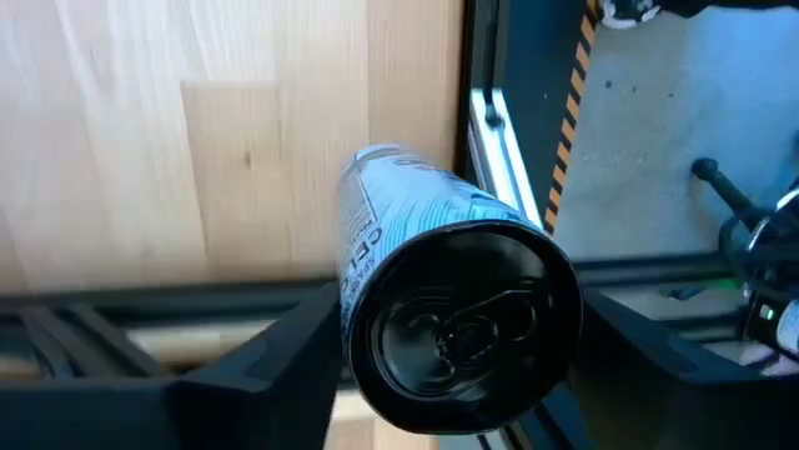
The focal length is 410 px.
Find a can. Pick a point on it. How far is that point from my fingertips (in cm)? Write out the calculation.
Where the fingertips would meet: pixel (440, 299), depth: about 11.0 cm
Can: pixel (462, 299), depth: about 8.3 cm
Forward = object depth - fingertip depth = 8.3 - 11.0 = -2.7 cm
Right of the fingertips: about 0.2 cm
Down from the fingertips: about -0.5 cm
Total distance = sqrt(forward^2 + right^2 + down^2) = sqrt((-2.7)^2 + 0.2^2 + (-0.5)^2) = 2.8 cm
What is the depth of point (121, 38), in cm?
19.1
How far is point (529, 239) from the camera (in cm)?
8.1
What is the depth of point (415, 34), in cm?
21.2
